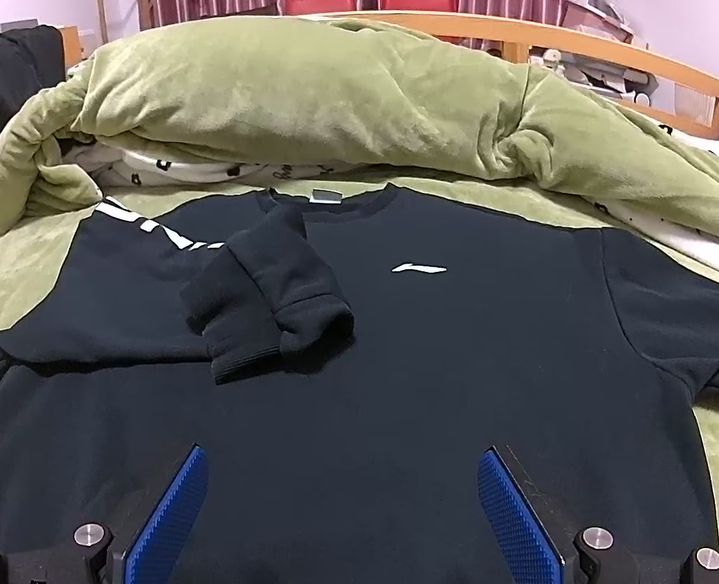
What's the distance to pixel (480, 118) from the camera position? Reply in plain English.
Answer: Pixel (480, 118) sits about 20.7 in away.
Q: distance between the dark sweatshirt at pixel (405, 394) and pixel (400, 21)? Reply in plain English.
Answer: ~33.3 in
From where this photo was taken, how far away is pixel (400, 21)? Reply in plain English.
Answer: The camera is 31.1 in from pixel (400, 21).
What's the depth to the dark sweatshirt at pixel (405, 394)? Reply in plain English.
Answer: It's roughly 10.1 in from the lens.
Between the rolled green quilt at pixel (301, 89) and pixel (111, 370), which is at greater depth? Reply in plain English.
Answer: The rolled green quilt at pixel (301, 89) is more distant.
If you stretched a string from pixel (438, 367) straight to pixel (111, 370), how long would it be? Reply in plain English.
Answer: Around 9.3 in, point to point.
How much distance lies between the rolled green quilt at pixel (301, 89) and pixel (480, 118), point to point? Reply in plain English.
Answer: Approximately 9.3 in.
